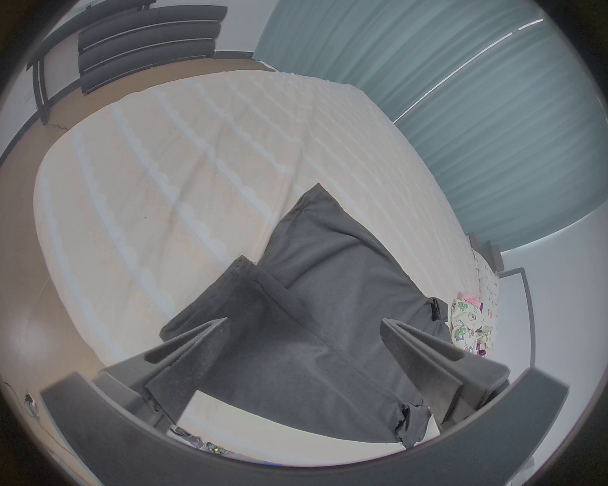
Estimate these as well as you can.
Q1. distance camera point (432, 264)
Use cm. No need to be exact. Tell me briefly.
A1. The z-distance from the camera to point (432, 264) is 45 centimetres.

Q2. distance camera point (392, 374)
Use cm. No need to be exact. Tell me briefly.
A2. The z-distance from the camera to point (392, 374) is 23 centimetres.

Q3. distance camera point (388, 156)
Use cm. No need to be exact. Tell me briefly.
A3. The z-distance from the camera to point (388, 156) is 51 centimetres.

